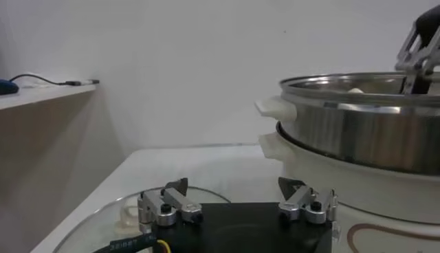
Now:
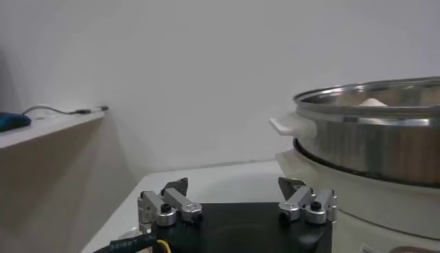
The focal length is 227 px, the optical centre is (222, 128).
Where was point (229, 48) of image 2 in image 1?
[225, 28]
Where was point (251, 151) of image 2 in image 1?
[240, 134]
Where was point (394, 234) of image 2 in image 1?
[359, 215]
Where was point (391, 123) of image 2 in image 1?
[367, 109]
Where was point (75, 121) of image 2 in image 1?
[64, 92]
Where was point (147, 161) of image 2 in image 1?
[136, 138]
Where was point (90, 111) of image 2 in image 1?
[80, 83]
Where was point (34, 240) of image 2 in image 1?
[22, 207]
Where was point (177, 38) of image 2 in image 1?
[172, 14]
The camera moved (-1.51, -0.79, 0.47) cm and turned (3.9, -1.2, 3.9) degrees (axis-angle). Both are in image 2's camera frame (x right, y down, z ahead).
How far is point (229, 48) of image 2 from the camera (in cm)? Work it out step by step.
Same point in image 1: (225, 28)
Lens distortion: small
With the camera's turn undone = (225, 28) rotated by (-3.9, 1.2, -3.9) degrees = (223, 46)
Shift in x = 223 - 229 = -6 px, too small to triangulate
Estimated depth ≈ 61.1 cm
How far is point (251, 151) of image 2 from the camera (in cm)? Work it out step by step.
Same point in image 1: (240, 134)
Lens distortion: small
With the camera's turn undone = (240, 134) rotated by (-3.9, 1.2, -3.9) degrees = (246, 148)
Shift in x = 246 - 251 = -5 px, too small to triangulate
Estimated depth ≈ 67.7 cm
